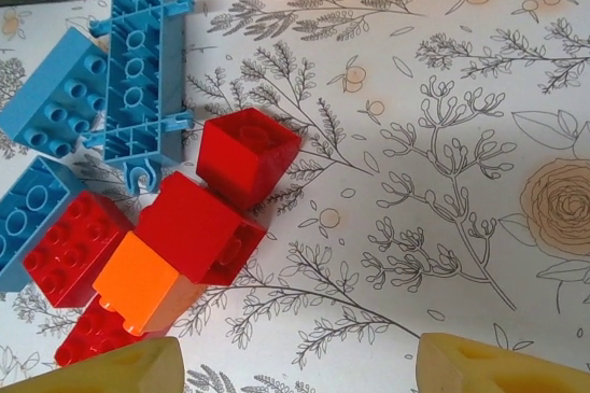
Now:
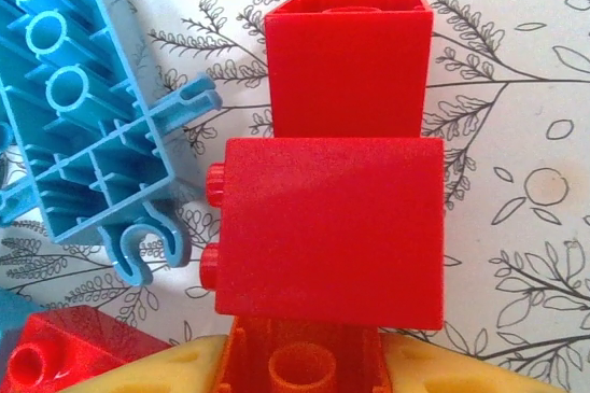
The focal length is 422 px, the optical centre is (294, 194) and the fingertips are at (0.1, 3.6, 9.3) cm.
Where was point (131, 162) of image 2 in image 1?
[150, 138]
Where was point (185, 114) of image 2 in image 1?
[175, 127]
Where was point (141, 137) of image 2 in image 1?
[154, 129]
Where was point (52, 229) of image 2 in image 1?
[104, 156]
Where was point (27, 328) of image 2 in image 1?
[80, 195]
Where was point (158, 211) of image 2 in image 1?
[150, 164]
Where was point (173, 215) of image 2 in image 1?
[157, 169]
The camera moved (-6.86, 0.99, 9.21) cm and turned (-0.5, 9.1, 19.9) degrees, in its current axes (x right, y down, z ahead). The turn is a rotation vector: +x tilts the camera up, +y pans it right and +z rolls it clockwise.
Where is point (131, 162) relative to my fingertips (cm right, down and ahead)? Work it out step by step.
Same point in image 1: (150, 138)
Lens distortion: small
With the camera's turn undone = (150, 138) rotated by (0.5, -9.1, -19.9) degrees = (59, 198)
Shift in x = 59 − 131 = -72 px
Pixels from centre = 59 − 294 = -235 px
Depth = (focal length × move right − pixels from centre × move ahead) / shift = (422 × (-6.86) − (-235) × 9.21) / (-72) = (-2894.92 − (-2164.35)) / (-72) = -730.57 / (-72) = 10.1 cm
Right of the camera = (x − centre x) × depth / focal length = (131 − 294) × 10.1 / 422 = -3.9 cm
Down from the camera = (y − centre y) × depth / focal length = (162 − 194) × 10.1 / 422 = -0.8 cm
From the fingertips = (right, down, depth) − fingertips = (-3.9, -0.8, 10.1) − (0.1, 3.6, 9.3) = (-4.0, -4.4, 0.8) cm
Between the fingers? no
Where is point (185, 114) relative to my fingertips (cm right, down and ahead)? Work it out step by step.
Same point in image 1: (175, 127)
Lens distortion: small
With the camera's turn undone = (175, 127) rotated by (0.5, -9.1, -19.9) degrees = (82, 178)
Shift in x = 82 − 185 = -103 px
Pixels from centre = 82 − 294 = -212 px
Depth = (focal length × move right − pixels from centre × move ahead) / shift = (422 × (-6.86) − (-212) × 9.21) / (-103) = (-2894.92 − (-1952.52)) / (-103) = -942.4 / (-103) = 9.1 cm
Right of the camera = (x − centre x) × depth / focal length = (185 − 294) × 9.1 / 422 = -2.4 cm
Down from the camera = (y − centre y) × depth / focal length = (114 − 194) × 9.1 / 422 = -1.7 cm
From the fingertips = (right, down, depth) − fingertips = (-2.4, -1.7, 9.1) − (0.1, 3.6, 9.3) = (-2.5, -5.3, -0.2) cm
Between the fingers? no
